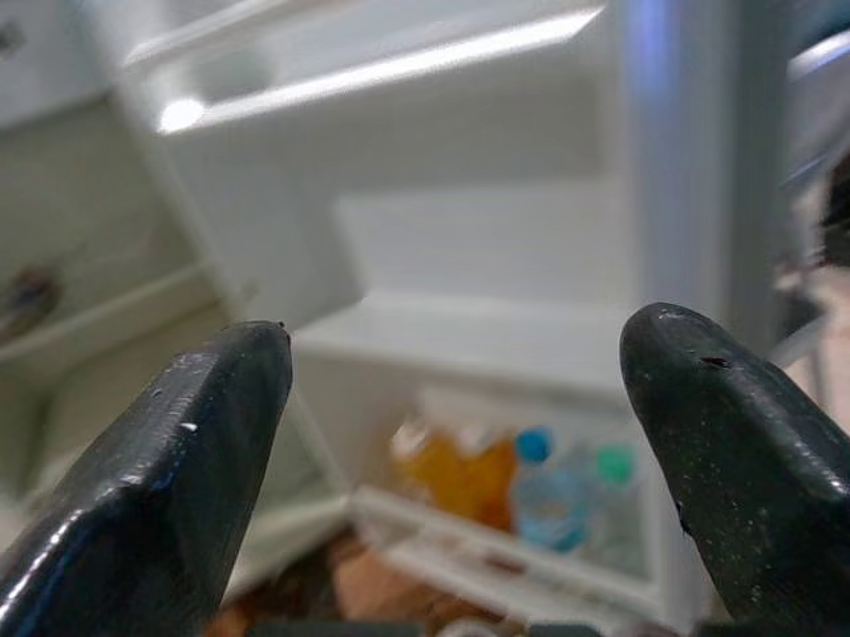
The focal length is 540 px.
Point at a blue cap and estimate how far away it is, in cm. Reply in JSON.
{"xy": [533, 445], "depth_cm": 48.0}
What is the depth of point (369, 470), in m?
0.637
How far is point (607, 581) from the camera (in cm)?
49.2
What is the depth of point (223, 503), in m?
0.072
